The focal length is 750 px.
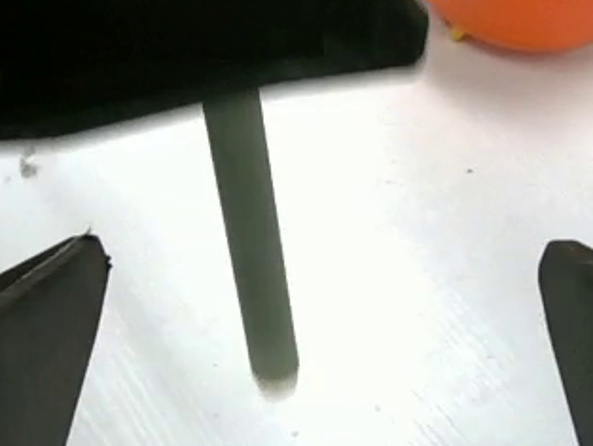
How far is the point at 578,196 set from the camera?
402 millimetres

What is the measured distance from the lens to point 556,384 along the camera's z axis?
1.166 feet

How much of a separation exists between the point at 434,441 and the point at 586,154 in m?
0.184

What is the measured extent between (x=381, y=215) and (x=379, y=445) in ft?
0.377

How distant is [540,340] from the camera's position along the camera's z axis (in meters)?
0.365

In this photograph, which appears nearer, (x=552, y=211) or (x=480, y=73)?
(x=552, y=211)

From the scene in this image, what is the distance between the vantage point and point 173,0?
110 millimetres

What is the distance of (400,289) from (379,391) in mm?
52

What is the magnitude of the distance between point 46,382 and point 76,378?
0.049 feet

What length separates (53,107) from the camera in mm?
108

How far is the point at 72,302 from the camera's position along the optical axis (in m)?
0.138

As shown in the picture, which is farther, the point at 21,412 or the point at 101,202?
the point at 101,202

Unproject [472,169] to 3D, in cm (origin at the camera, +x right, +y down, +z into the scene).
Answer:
(9.7, -3.0, 40.8)

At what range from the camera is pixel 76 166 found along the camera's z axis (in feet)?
1.317

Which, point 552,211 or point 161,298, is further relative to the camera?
point 552,211

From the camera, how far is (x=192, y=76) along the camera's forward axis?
11.7 centimetres

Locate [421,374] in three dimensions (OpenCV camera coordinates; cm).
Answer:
(5.9, 7.0, 35.6)

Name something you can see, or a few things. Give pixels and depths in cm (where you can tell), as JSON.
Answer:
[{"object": "grey pen", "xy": [251, 230]}, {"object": "table", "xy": [476, 325], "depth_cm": 36.8}]
